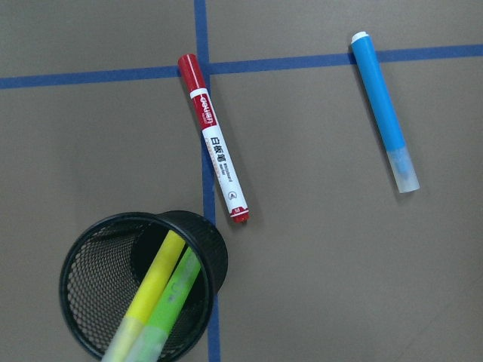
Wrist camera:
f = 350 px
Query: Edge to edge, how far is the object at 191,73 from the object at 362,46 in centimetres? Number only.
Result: 11.6
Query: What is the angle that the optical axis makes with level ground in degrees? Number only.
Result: 86
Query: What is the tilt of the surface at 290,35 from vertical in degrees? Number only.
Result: 90
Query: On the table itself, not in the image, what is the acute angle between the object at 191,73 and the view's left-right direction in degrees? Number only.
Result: 71
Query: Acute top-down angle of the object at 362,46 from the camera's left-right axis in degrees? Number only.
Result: 72
